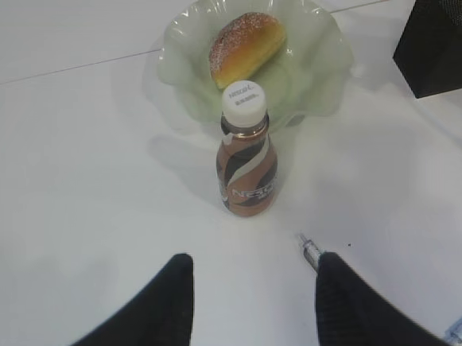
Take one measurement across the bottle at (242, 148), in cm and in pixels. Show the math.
Real size ≈ 4.6 cm
Endpoints: (219, 148), (273, 148)
Size in pixels = 273 − 219 = 54 px
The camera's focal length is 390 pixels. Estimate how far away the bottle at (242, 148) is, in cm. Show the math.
Depth = focal length × real size / size in pixels = 390 × 4.6 / 54 = 33.2 cm
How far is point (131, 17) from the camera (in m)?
0.55
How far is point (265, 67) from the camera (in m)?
0.49
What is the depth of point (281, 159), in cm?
44.2
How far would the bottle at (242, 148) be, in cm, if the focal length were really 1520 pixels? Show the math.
Depth = focal length × real size / size in pixels = 1520 × 4.6 / 54 = 129.5 cm
